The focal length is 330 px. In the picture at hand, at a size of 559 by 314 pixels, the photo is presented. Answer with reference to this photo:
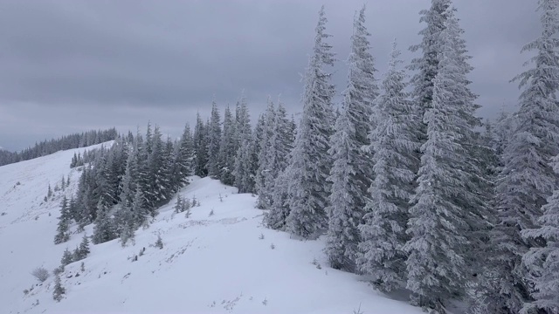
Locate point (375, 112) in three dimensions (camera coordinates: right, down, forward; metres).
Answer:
(4.86, -2.28, 16.91)

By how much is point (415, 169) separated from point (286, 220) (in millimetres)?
9020

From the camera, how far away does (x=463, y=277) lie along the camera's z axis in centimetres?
1526

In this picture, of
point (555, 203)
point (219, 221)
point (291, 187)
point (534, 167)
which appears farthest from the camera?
point (219, 221)

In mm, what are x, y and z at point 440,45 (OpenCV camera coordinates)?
(8228, -5686, 17000)

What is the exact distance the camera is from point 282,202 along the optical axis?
1000 inches

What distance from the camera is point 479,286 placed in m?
15.0

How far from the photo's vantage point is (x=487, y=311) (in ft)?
47.7

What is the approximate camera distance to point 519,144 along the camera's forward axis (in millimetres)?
14438

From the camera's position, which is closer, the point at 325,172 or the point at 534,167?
the point at 534,167

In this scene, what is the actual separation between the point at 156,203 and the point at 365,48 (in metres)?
51.8

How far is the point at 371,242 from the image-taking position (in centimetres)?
1608

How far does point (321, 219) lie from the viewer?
22906 mm

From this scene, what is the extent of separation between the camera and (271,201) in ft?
108

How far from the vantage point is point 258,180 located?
4469cm

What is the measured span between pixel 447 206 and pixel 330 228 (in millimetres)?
6400

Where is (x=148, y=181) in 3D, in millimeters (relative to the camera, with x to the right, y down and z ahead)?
(-23776, 4502, 60219)

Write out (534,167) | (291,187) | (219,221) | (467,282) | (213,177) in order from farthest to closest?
(213,177) → (219,221) → (291,187) → (467,282) → (534,167)

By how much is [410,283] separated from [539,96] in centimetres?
967

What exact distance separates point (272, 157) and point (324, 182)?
15.2m

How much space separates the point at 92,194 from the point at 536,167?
67191 millimetres

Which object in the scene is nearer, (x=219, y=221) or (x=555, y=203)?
(x=555, y=203)

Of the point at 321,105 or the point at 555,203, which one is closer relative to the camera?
the point at 555,203
